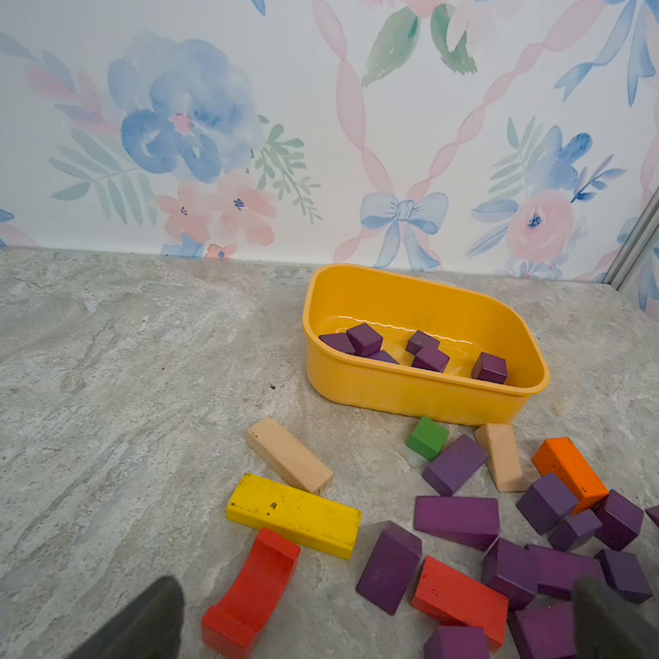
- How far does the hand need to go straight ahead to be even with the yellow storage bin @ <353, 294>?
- About 38.8 cm along the axis.
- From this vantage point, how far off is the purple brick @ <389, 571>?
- Approximately 26.4 cm.
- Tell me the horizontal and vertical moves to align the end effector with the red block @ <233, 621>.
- Approximately 7.7 cm to the left and 12.2 cm down.
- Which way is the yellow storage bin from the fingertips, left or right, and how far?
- Close to 3.0 cm to the left.
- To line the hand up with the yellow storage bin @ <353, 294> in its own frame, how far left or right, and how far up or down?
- In gripper coordinates, pointing the fingers straight at the yellow storage bin @ <353, 294> calls for a shift of 3.0 cm to the left and 5.9 cm down.
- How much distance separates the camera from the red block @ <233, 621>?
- It's 21.2 cm away.
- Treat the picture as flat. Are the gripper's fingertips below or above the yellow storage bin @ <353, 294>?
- The gripper's fingertips appear below the yellow storage bin @ <353, 294> in the picture.
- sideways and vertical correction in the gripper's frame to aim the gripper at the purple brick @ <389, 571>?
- Aligning the claw with the purple brick @ <389, 571> in the gripper's frame takes 0.6 cm to the right and 14.6 cm down.
